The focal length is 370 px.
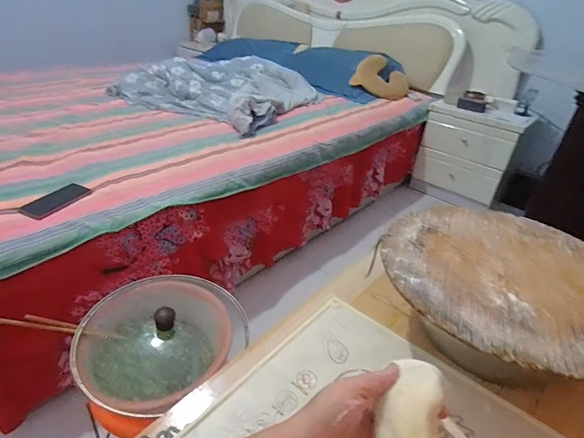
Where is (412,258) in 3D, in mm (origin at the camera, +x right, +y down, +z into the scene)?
(183, 60, 571)

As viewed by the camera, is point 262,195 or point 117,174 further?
point 262,195

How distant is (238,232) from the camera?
125.9cm

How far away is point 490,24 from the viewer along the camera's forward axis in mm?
1941

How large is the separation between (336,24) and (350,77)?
1.912 ft

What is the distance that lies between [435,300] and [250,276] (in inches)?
38.38

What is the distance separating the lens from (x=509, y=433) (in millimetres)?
480

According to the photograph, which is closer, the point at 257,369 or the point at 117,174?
the point at 257,369

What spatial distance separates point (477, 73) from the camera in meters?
2.075

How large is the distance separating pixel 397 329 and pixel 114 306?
0.570 meters

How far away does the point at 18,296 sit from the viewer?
0.806 m

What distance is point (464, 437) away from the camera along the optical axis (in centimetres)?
46.7

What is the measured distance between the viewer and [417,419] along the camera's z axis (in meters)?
0.305

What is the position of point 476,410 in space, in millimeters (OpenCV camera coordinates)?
(244, 255, 501)

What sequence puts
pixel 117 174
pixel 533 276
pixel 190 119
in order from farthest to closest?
1. pixel 190 119
2. pixel 117 174
3. pixel 533 276

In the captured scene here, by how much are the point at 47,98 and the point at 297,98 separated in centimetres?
121.7

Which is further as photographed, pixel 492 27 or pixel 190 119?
pixel 492 27

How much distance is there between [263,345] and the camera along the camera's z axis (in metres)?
0.561

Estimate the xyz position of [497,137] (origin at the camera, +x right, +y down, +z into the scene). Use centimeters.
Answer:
(98.1, -39.1, 180.8)

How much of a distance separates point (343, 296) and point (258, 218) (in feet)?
2.251

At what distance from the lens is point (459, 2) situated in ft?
6.755

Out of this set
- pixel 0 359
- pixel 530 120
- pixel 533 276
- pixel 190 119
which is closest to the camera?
pixel 533 276
